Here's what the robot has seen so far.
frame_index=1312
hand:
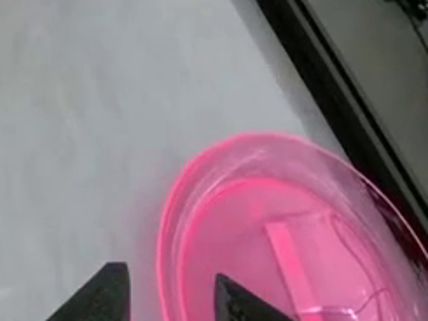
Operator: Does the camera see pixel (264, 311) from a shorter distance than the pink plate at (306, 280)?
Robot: Yep
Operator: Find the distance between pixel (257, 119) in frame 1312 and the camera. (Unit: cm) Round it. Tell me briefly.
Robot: Maybe 29 cm.
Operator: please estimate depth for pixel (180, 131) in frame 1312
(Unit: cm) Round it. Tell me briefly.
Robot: Around 26 cm.
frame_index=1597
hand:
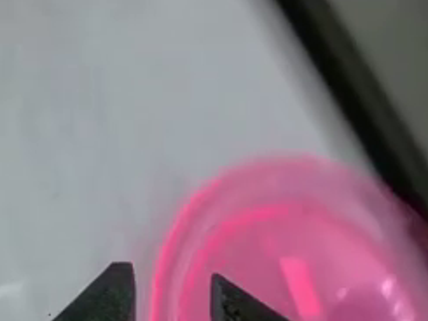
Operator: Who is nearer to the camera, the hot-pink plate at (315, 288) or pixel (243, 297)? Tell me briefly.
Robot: Looks like pixel (243, 297).
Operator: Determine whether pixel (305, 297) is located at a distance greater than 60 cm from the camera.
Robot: Nope
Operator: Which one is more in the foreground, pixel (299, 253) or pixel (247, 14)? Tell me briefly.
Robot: Closer: pixel (299, 253)
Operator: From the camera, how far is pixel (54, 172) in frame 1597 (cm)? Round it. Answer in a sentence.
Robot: Pixel (54, 172) in frame 1597 sits about 21 cm away.
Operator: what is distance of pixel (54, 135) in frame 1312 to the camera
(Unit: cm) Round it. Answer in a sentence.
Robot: That's 22 cm.
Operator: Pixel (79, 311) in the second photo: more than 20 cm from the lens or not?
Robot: Nope
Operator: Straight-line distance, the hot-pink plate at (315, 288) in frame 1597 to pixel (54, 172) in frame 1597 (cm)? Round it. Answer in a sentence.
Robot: My estimate is 12 cm.
